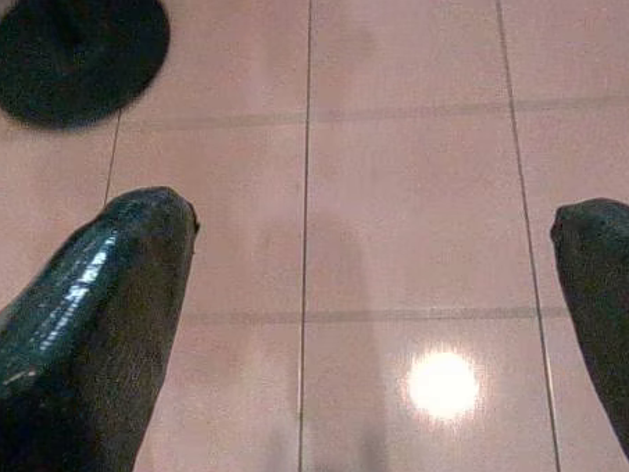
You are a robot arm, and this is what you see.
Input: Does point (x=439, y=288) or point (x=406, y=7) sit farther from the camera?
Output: Point (x=406, y=7).
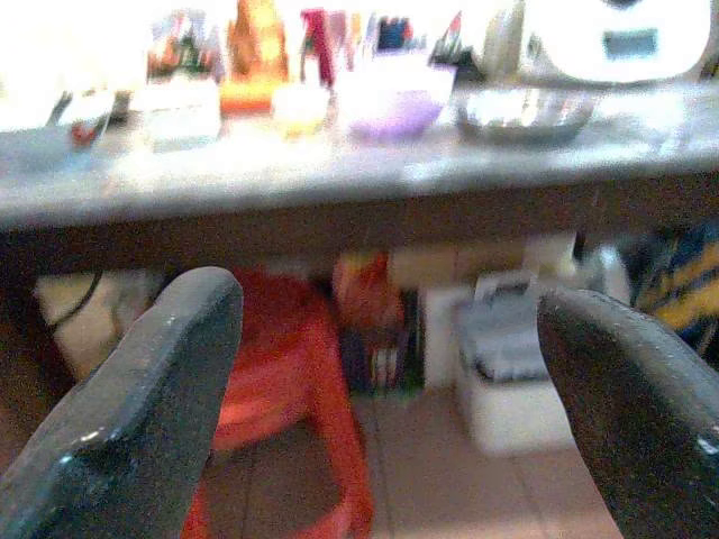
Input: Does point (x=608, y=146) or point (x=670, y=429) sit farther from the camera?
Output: Point (x=608, y=146).
